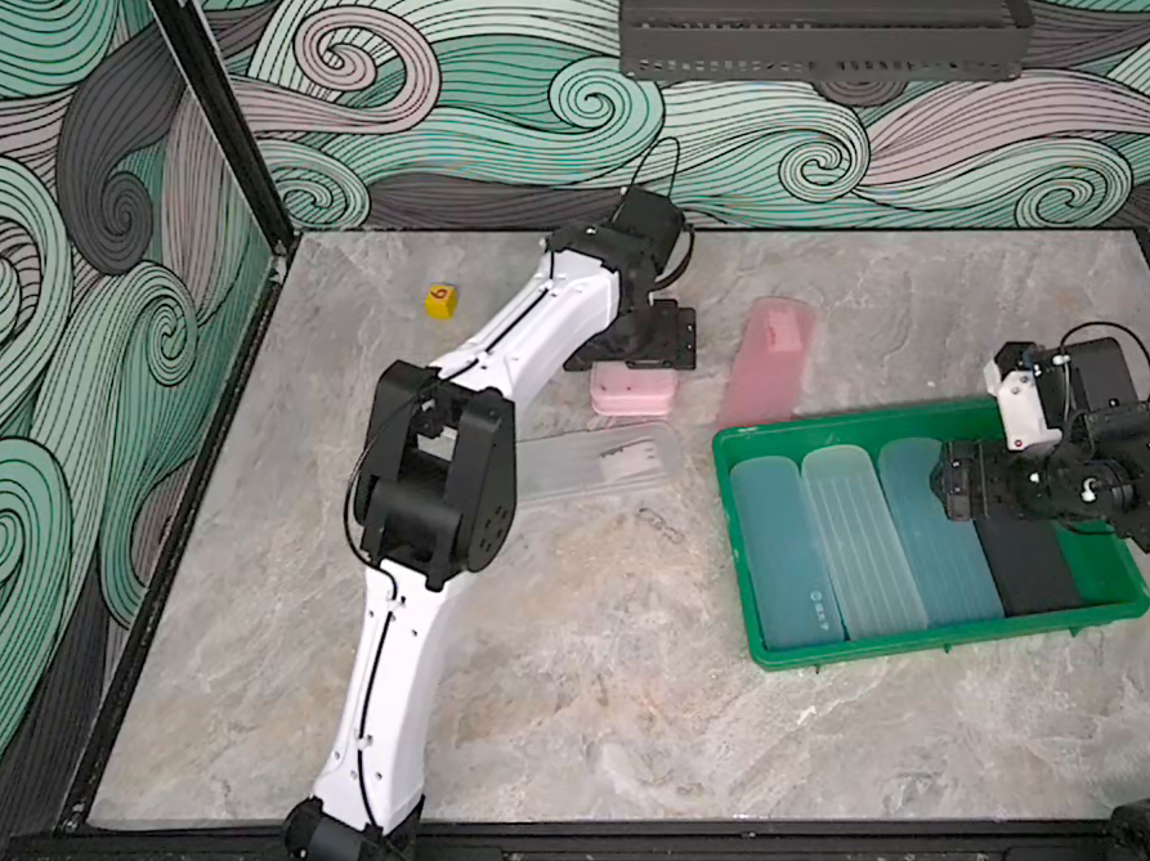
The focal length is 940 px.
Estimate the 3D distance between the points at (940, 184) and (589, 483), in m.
0.610
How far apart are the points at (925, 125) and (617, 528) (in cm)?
61.7
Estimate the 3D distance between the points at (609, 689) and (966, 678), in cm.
33.0
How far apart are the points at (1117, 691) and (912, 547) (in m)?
0.218
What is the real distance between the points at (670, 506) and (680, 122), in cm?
47.0
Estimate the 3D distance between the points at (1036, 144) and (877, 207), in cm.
21.1
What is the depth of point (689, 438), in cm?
103.5
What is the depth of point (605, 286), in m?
0.728
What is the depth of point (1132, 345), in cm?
67.9
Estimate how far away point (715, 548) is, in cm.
94.9
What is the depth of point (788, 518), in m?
0.965
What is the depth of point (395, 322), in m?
1.141
